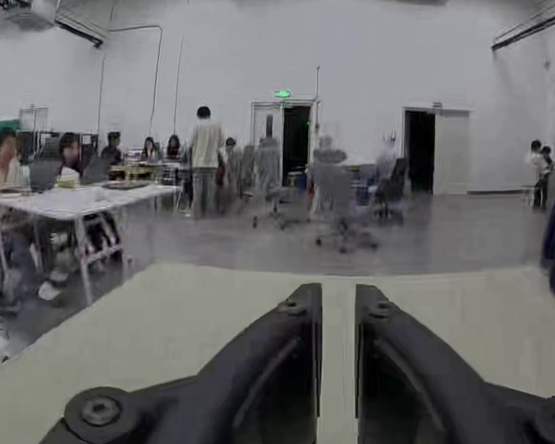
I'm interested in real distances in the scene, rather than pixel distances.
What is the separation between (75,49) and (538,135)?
1355.6 cm

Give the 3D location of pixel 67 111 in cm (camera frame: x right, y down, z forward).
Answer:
(-649.7, -283.2, 802.1)

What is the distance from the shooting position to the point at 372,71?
6.495 m

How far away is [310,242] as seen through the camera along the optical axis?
3695 mm

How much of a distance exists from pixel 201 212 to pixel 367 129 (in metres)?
4.215

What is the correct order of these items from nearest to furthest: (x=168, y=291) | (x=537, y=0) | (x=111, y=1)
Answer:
(x=168, y=291) → (x=537, y=0) → (x=111, y=1)

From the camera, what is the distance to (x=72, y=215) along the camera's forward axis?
4.485 ft

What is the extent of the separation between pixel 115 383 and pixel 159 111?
25.994ft

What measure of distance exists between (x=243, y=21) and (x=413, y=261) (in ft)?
22.348

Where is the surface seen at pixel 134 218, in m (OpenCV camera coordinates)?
(-2.189, 0.040, 4.658)

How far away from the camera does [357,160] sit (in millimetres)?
7051

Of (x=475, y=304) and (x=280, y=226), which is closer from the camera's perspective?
(x=475, y=304)

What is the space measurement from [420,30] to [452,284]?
23.824 feet

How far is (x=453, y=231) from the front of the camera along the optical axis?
3936 mm

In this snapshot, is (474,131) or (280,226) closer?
(280,226)

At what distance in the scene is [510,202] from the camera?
5533mm

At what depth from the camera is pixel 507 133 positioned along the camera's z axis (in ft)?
20.479

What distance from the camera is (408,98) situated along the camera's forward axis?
6.512 metres

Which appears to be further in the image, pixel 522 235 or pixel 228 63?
pixel 228 63

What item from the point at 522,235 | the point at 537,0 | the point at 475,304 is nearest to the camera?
the point at 475,304

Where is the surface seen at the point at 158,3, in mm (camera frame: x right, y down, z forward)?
(-3566, -5579, 6886)

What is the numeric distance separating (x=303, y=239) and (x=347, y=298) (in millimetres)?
2548

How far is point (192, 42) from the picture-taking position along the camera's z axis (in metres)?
6.994
